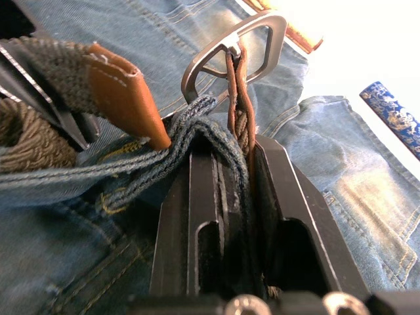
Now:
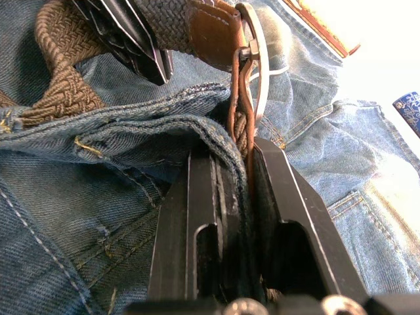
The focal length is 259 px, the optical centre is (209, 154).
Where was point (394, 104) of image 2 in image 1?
[360, 94]
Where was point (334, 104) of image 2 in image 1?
[300, 104]
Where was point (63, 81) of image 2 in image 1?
moved
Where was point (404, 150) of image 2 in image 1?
[373, 141]
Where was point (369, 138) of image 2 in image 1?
[338, 134]
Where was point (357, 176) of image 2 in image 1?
[326, 176]
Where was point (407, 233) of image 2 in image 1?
[379, 228]
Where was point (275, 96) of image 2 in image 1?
hidden
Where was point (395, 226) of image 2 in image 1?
[368, 221]
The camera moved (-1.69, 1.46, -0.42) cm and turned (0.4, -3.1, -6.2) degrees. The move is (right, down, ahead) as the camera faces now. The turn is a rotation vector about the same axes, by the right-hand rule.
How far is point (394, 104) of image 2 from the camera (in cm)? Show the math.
Same point in image 1: (360, 94)
Lens distortion: small
Without the rotation = (360, 94) rotated by (-0.4, 3.1, 6.2) degrees = (385, 112)
Parallax in x = 385 - 394 = -9 px, too small to triangulate
Depth by eye ~ 39.6 cm
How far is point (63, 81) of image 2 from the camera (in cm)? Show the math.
Same point in image 1: it moved, so can't triangulate
Depth by eye ~ 9.2 cm
